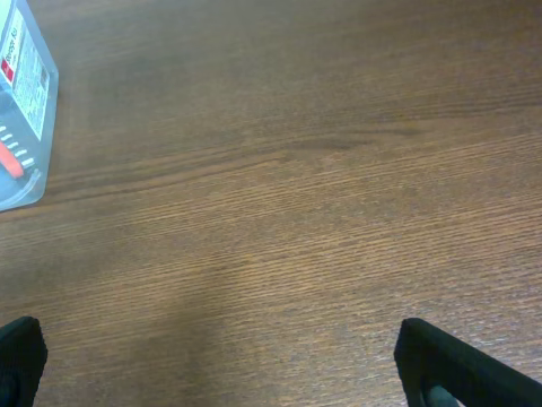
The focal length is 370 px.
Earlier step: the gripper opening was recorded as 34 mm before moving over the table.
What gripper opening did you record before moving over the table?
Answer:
The recorded gripper opening was 34 mm.
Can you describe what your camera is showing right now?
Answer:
I see a wood-grain surface with part of a translucent container bearing a printed label at the upper left, and two black gripper fingers at the bottom corners.
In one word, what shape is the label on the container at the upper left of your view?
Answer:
Rectangular
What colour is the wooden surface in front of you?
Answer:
The wooden surface is brown.
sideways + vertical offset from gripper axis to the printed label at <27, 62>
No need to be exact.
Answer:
left: 14 centimetres / up: 5 centimetres
